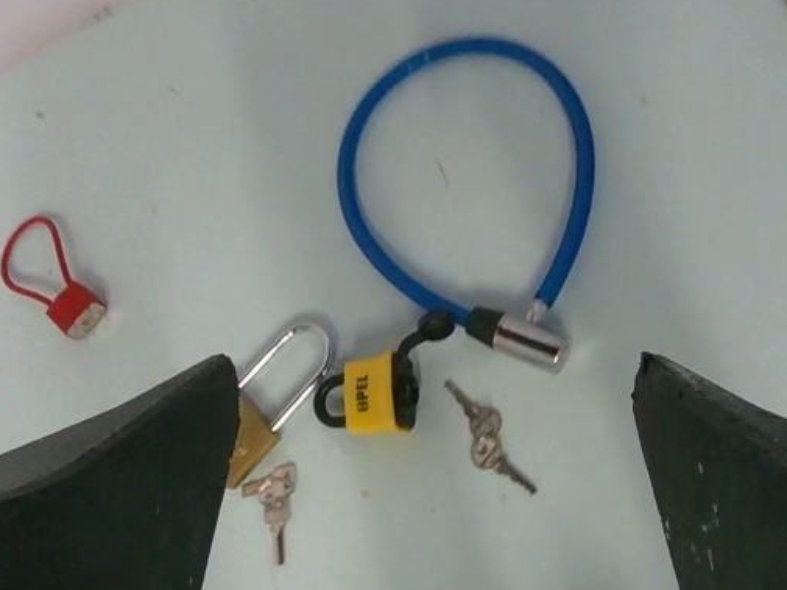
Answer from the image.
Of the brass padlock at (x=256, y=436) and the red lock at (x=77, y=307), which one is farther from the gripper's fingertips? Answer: the red lock
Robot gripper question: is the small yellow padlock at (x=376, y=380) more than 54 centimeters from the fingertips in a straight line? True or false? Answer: false
